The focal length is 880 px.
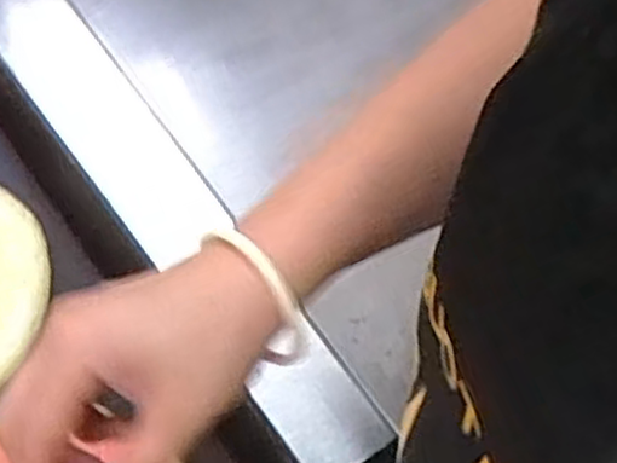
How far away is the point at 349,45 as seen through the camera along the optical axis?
65.2 cm

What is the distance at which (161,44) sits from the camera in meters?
0.632

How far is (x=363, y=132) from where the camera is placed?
1.179 ft

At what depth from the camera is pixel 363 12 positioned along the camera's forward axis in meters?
0.670

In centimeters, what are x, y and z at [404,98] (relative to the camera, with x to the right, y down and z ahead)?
(3.7, -5.3, 36.5)

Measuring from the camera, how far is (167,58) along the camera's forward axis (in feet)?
2.044

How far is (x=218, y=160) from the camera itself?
587mm

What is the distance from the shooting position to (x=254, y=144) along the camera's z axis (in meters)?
0.599

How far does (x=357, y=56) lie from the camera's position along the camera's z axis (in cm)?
64.7

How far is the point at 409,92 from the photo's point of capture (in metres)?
0.368
